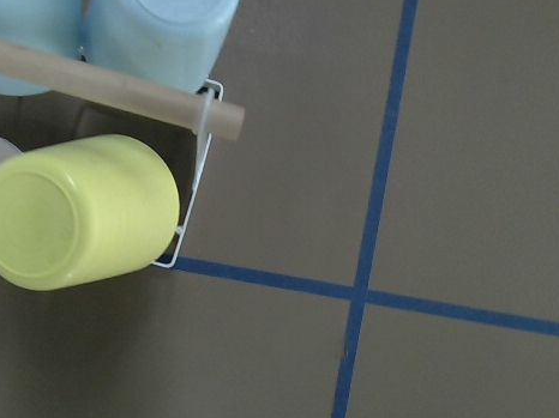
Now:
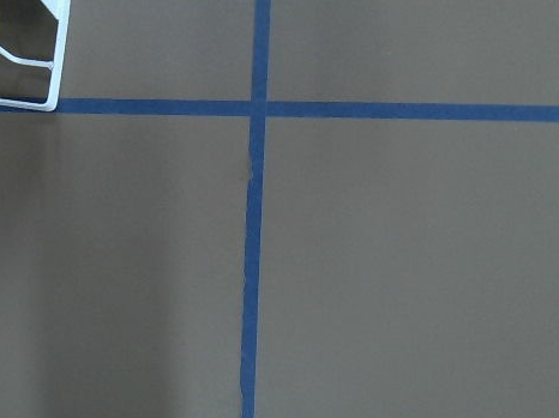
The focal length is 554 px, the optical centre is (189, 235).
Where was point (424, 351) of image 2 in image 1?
out of view
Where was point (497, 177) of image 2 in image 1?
[557, 388]
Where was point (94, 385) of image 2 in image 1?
out of view
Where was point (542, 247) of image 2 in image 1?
out of view
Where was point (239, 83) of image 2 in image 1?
[345, 269]
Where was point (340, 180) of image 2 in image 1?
[423, 370]
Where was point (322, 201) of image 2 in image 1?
[405, 388]
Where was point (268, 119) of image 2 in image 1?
[366, 305]
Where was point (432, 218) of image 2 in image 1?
[499, 416]
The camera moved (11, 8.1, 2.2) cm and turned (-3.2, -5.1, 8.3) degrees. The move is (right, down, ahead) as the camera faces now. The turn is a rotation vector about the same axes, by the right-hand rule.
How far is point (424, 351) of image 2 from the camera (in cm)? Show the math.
Match in image 1: out of view, so can't triangulate
Depth ≈ 34.6 cm
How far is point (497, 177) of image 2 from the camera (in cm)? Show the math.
Match in image 1: (557, 388)
Lens distortion: small
With the camera's turn undone = (557, 388) rotated by (3.2, 5.1, -8.3) degrees = (645, 303)
Shift in x = 645 - 497 = 148 px
Pixels from centre = 645 - 189 = 456 px
Depth = (focal length * move right - pixels from centre * move ahead) / shift = (554 * 11 - 456 * 2.2) / 148 = (6094 - 1003.2) / 148 = 5090.8 / 148 = 34.4 cm
